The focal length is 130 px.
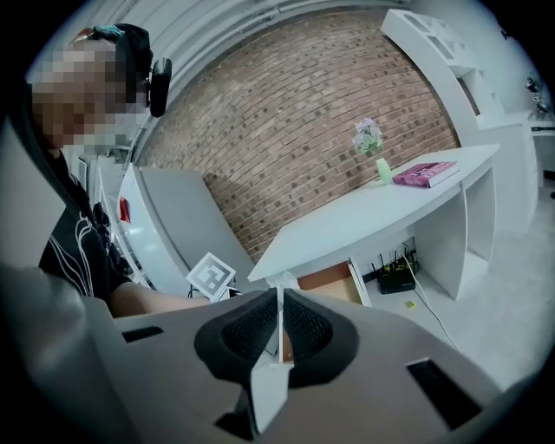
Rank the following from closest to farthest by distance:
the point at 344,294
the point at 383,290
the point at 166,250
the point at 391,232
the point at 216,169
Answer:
the point at 391,232 → the point at 344,294 → the point at 166,250 → the point at 383,290 → the point at 216,169

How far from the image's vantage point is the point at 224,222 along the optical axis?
1.040 metres

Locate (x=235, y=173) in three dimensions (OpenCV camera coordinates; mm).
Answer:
(-366, -397, 1020)

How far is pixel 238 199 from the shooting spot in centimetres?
107.4

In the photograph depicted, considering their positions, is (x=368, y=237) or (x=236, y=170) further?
(x=236, y=170)

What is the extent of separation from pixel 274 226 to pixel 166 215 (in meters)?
0.763

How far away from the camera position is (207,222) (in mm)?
872

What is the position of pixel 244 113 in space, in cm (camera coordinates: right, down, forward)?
(-28.9, -87.9, 87.2)

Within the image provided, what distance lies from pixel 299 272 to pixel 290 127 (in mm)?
958

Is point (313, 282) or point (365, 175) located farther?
point (365, 175)

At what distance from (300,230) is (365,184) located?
2.012 ft

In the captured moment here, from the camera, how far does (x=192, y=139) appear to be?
1.014m

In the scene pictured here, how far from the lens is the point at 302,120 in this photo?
81.4cm

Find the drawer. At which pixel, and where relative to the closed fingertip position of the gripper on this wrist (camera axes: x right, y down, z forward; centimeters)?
(334, 282), offset (24.3, 21.3, 40.6)

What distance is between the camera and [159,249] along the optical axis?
0.531 metres

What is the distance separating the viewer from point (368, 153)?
0.784 metres

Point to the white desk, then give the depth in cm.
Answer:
(372, 217), 38.6 cm

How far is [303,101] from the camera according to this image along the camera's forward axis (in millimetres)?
770

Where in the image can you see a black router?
(396, 280)

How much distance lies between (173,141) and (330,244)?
1739 mm
